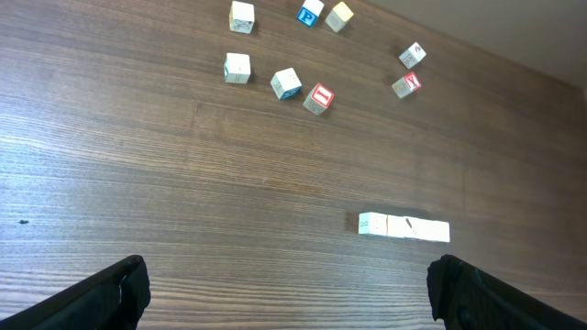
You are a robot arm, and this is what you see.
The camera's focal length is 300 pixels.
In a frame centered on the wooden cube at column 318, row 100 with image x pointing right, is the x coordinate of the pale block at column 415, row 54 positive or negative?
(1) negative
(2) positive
(2)
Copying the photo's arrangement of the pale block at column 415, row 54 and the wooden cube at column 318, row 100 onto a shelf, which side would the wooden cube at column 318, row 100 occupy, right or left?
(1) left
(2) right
(1)
